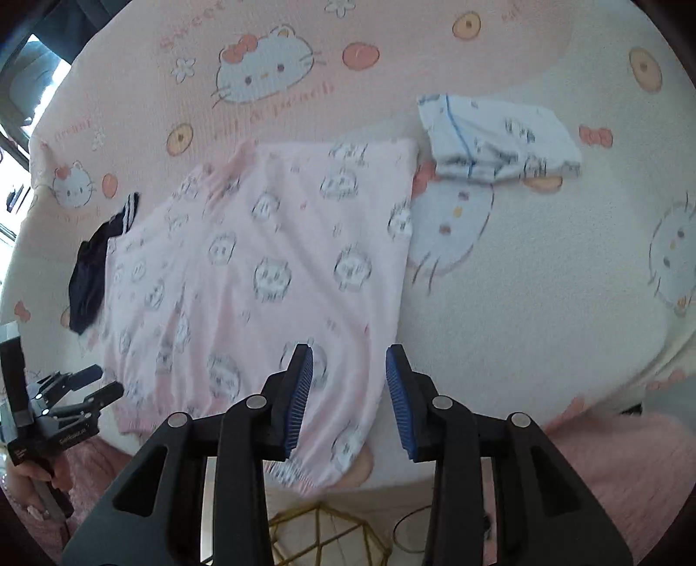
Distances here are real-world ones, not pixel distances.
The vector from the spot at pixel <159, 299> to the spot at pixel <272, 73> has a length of 365mm.
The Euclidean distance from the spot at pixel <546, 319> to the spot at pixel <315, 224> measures 221mm.
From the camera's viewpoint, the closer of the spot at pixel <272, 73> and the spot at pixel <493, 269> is the spot at pixel <493, 269>.
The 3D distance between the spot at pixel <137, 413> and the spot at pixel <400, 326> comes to 329mm.
